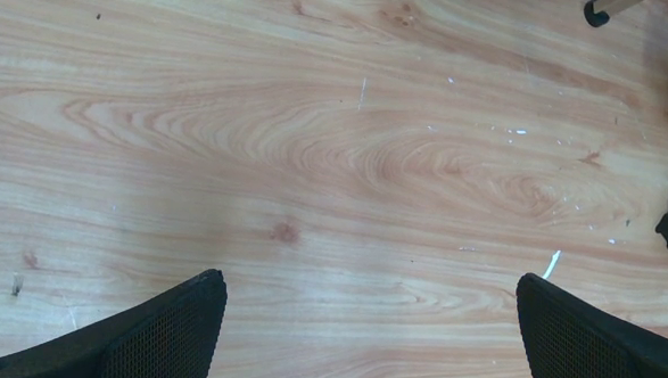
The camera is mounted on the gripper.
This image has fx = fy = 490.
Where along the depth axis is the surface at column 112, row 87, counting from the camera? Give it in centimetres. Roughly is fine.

28 cm

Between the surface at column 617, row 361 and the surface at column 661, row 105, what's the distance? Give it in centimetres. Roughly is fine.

44 cm

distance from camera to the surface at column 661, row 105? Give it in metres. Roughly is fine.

0.43 m

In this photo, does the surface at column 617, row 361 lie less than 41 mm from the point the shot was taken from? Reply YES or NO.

NO

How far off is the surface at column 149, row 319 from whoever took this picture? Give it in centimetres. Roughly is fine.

10 cm

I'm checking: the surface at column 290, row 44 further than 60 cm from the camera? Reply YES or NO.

NO

